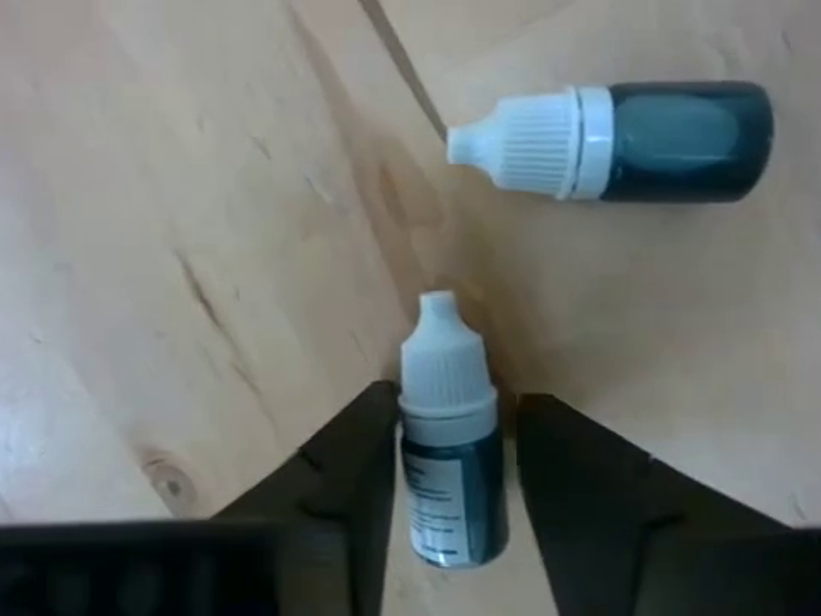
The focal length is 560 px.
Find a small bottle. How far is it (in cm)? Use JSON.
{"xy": [630, 142], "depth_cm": 8.2}
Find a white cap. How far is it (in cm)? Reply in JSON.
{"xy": [537, 144], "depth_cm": 8.5}
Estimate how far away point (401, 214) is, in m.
0.10
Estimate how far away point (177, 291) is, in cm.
10.7
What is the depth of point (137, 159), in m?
0.10
